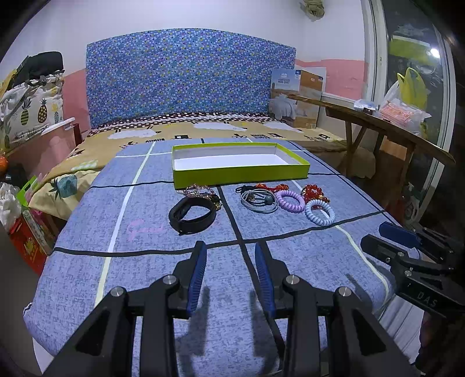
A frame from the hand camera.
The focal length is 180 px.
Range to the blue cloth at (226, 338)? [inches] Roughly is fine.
~4 inches.

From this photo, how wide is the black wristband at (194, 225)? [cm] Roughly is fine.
~6 centimetres.

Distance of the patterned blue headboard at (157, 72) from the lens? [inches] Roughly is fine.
~43 inches.

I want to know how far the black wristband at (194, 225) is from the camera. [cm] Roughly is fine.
~21 centimetres.

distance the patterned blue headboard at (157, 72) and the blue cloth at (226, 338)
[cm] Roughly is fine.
~161 centimetres.

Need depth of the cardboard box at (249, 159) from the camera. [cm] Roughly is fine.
~43 centimetres.

